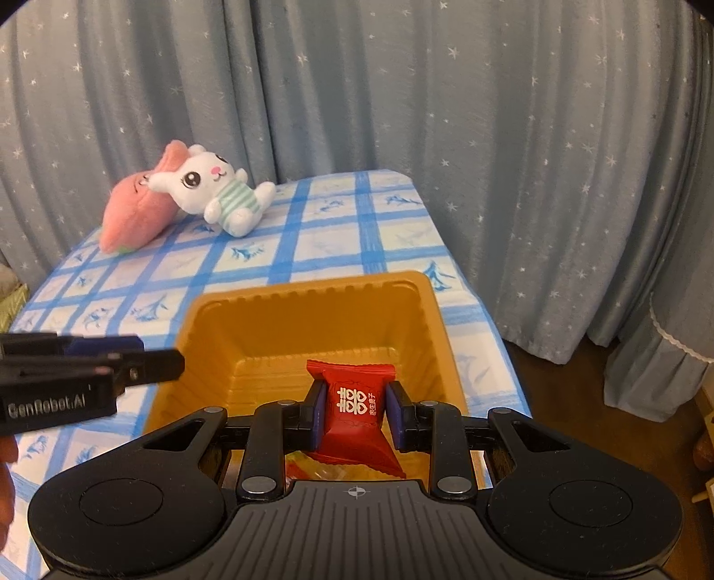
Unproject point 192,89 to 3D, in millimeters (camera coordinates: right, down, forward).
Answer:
(-320, -429, 490)

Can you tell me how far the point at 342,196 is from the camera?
562 mm

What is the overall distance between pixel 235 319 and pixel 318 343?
7.9 centimetres

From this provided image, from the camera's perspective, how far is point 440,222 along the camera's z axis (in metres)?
0.79

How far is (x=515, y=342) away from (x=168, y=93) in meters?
1.35

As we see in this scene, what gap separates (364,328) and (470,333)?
4.02 inches

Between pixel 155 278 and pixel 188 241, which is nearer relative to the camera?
pixel 155 278

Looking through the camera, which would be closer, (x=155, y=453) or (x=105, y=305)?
(x=155, y=453)

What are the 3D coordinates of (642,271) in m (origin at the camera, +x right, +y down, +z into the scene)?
(0.986, -0.132, 0.831)

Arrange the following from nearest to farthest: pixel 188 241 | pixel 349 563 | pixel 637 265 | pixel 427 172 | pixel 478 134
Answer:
1. pixel 349 563
2. pixel 188 241
3. pixel 478 134
4. pixel 427 172
5. pixel 637 265

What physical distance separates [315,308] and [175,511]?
0.24m

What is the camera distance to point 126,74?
47.0 centimetres

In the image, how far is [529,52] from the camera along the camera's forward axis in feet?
1.71

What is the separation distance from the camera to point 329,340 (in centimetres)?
30.1

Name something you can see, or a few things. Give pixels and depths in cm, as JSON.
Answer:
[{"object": "tray", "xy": [308, 295], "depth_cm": 28.1}, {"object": "red candy", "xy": [354, 401], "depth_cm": 13.2}]

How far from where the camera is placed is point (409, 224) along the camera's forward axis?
46.3 cm

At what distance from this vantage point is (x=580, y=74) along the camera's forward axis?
20.27 inches

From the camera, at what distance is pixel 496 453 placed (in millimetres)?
76
